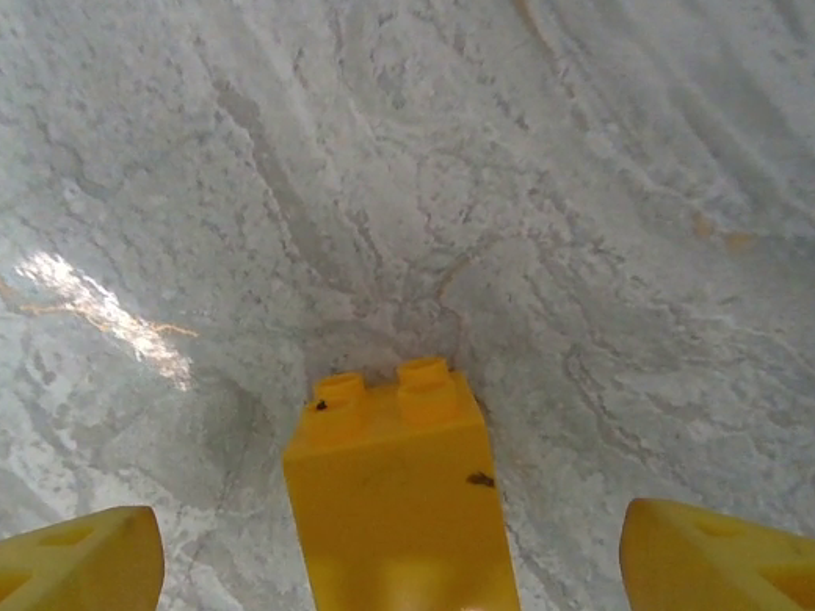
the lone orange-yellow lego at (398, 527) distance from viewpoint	0.09m
